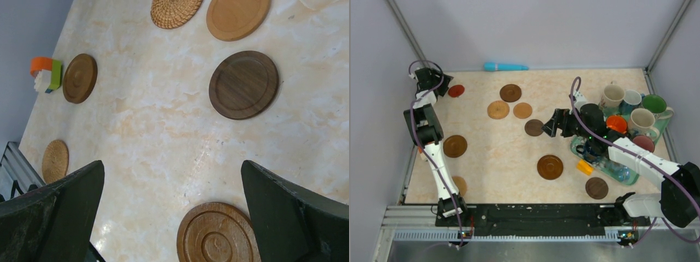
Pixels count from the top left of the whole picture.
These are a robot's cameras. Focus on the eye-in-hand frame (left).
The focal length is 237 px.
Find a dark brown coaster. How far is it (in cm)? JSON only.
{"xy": [244, 85], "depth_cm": 29.7}
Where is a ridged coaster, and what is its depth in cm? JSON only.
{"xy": [218, 235], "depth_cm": 28.5}
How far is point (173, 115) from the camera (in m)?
0.358
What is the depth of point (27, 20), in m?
0.589
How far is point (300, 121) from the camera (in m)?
0.259
